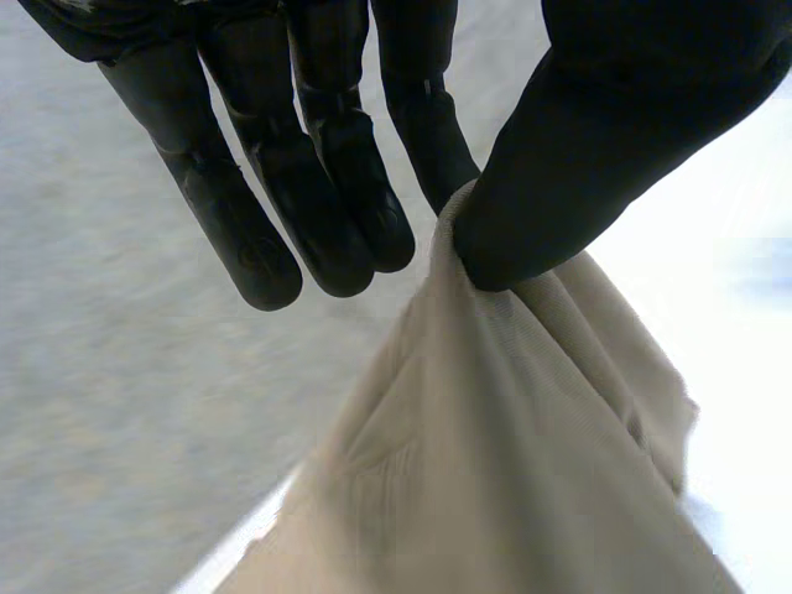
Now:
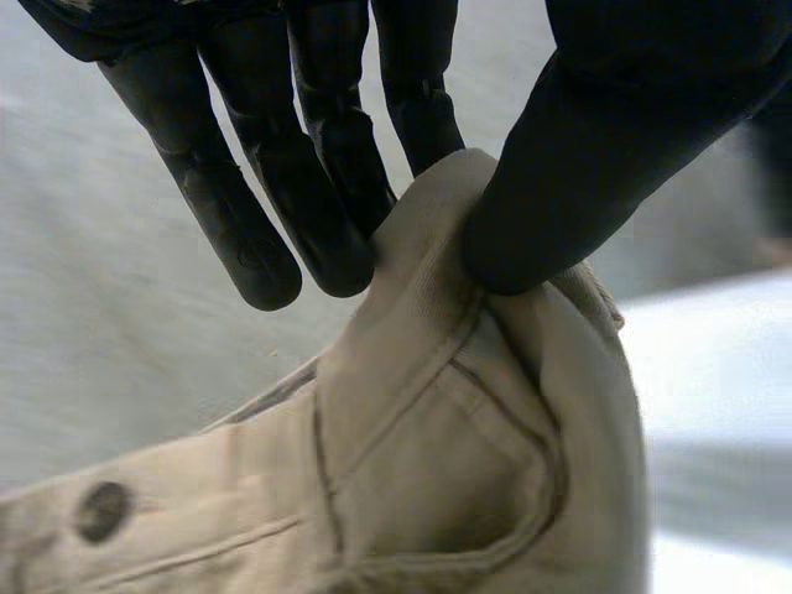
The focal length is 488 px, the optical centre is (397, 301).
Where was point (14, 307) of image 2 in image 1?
[67, 98]
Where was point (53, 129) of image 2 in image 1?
out of view
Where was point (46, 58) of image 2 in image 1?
out of view
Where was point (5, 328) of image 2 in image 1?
[63, 121]
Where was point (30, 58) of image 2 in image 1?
out of view
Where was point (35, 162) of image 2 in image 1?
out of view
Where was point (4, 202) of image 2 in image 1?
out of view
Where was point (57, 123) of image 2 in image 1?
out of view
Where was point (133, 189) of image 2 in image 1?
out of view
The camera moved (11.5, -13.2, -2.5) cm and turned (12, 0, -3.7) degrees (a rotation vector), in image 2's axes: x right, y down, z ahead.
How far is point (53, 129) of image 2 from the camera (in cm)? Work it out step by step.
Match in image 1: out of view, so can't triangulate
Depth by eye ≈ 61.6 cm
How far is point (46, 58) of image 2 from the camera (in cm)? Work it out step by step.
Match in image 1: out of view, so can't triangulate
Depth by eye ≈ 62.6 cm
